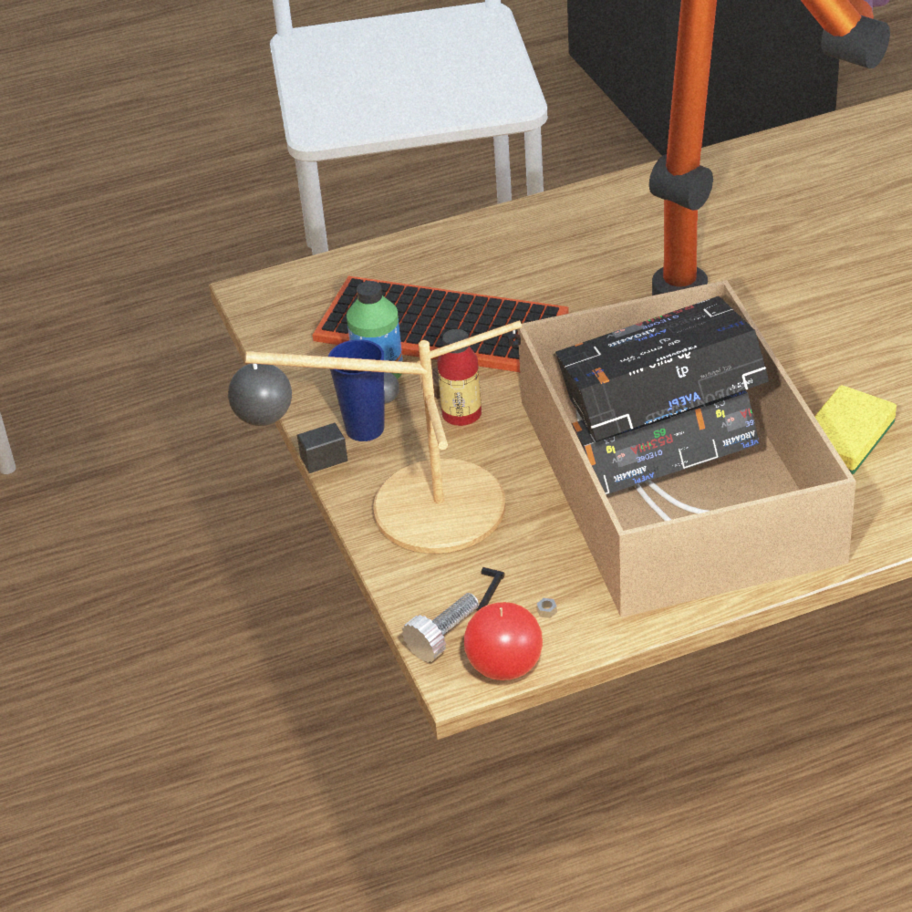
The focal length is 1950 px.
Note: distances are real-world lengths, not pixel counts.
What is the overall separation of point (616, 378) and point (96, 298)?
1.870 metres

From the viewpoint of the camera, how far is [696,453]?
218.7 centimetres

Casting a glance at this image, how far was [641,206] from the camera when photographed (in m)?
2.669

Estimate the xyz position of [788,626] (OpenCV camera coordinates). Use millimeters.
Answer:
(504, 258, 2961)

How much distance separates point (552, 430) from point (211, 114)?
2202 mm

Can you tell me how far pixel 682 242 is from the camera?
7.945 feet

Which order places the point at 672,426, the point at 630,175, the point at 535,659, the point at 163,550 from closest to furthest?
the point at 535,659, the point at 672,426, the point at 630,175, the point at 163,550

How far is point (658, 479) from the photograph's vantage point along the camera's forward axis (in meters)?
2.243

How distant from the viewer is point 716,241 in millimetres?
2596

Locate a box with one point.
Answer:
(670, 442)

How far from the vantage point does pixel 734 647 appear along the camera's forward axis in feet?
9.626

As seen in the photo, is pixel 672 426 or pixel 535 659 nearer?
pixel 535 659

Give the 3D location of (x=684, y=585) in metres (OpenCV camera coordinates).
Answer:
(0.243, 0.137, 2.079)

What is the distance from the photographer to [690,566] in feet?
6.771

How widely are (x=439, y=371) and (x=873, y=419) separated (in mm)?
508

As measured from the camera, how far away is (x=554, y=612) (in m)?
2.093

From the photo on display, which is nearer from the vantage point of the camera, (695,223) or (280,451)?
(695,223)

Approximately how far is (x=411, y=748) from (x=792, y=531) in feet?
3.060

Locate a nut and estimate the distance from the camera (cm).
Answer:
(548, 611), 208.5 cm
